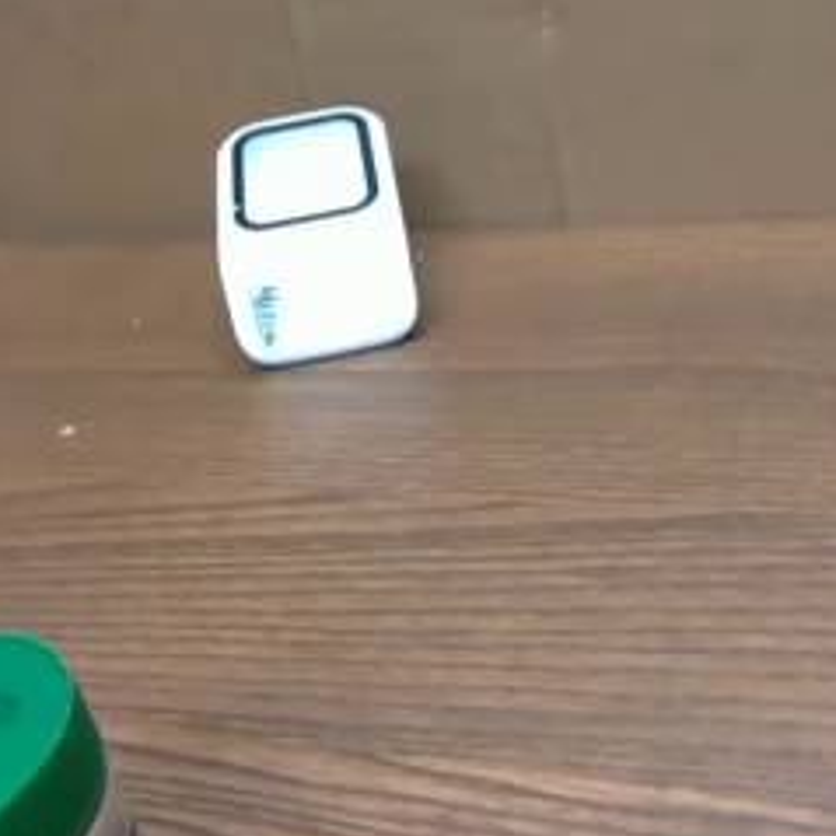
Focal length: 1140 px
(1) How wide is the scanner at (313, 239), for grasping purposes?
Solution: 89 mm.
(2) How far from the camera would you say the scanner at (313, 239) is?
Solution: 536 mm.
